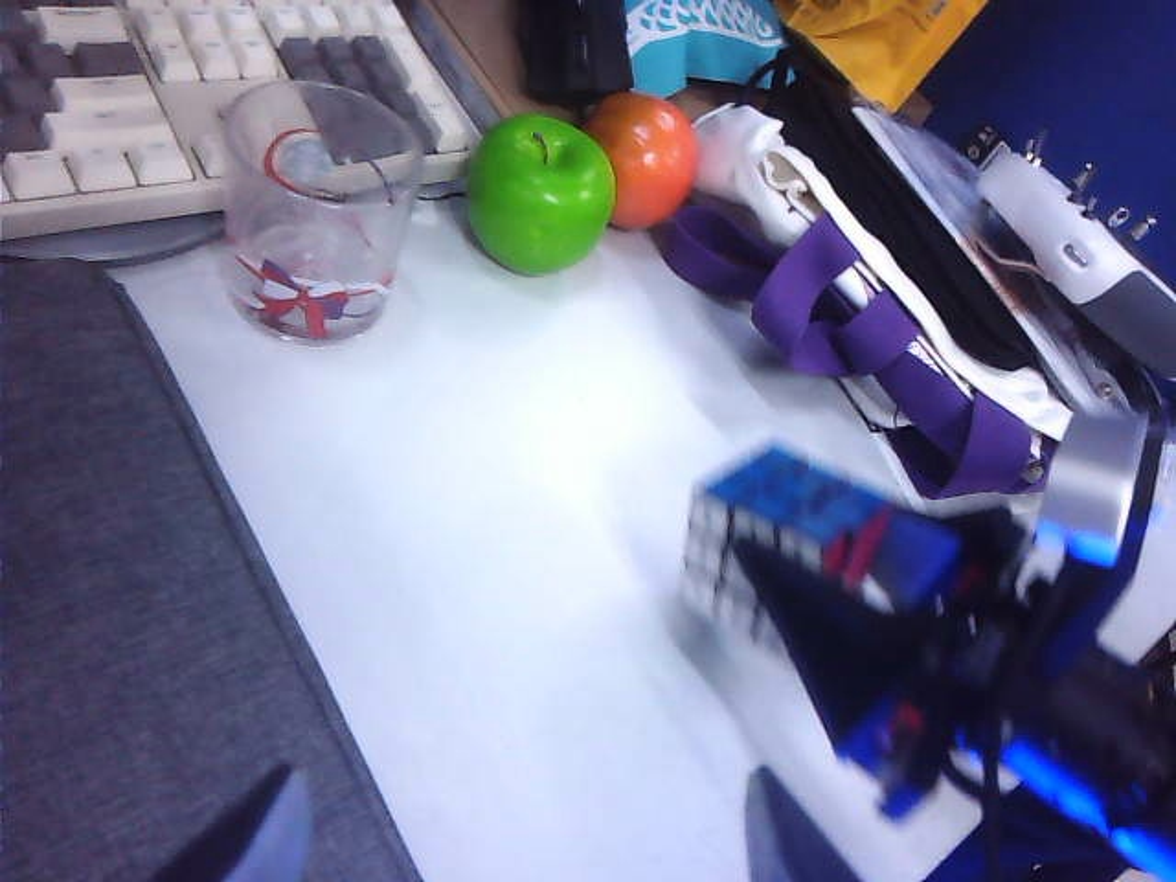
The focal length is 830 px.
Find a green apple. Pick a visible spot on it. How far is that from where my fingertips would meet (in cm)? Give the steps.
Where the fingertips would meet: at (521, 777), depth ~ 9.5 cm
Green apple: at (541, 184), depth ~ 42.7 cm
Ahead = object depth - fingertip depth = 42.7 - 9.5 = 33.2 cm
Right of the fingertips ~ -2.3 cm
Down from the fingertips ~ -17.0 cm
Straight-line distance = sqrt(ahead**2 + right**2 + down**2) = sqrt(33.2**2 + (-2.3)**2 + (-17.0)**2) = 37.4 cm
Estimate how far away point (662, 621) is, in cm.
38.1
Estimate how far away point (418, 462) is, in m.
0.381
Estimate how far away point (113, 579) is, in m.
0.285
